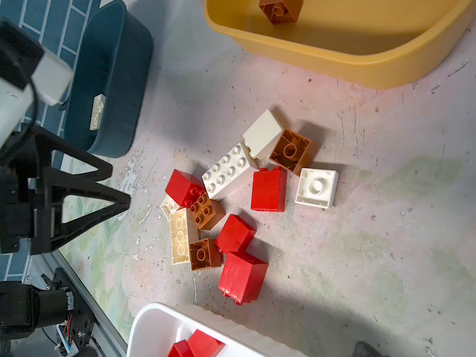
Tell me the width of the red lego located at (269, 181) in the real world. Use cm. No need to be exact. 3 centimeters.
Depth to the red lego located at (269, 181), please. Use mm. 266 millimeters.
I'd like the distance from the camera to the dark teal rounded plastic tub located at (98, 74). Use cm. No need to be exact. 53 centimeters.
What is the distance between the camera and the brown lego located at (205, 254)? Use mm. 300 millimeters.
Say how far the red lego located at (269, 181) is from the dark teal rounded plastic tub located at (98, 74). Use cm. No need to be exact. 46 centimeters.
